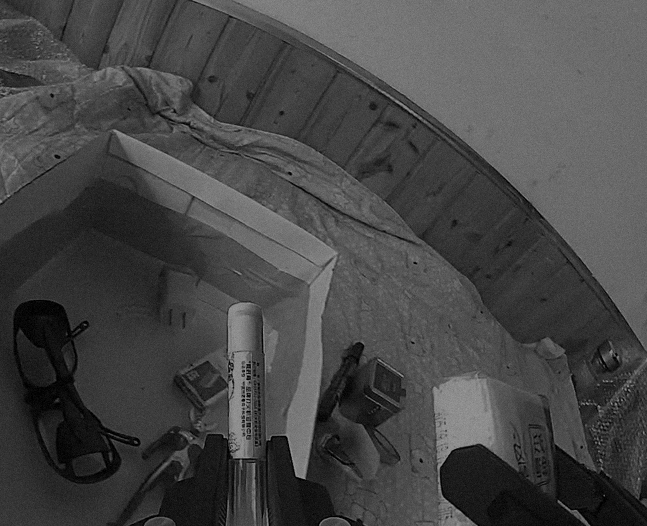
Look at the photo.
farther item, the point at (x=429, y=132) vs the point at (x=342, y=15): the point at (x=429, y=132)
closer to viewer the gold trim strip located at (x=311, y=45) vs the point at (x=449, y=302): the gold trim strip located at (x=311, y=45)
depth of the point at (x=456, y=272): 728mm
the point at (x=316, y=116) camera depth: 633mm
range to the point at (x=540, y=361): 808mm
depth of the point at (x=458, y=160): 652mm
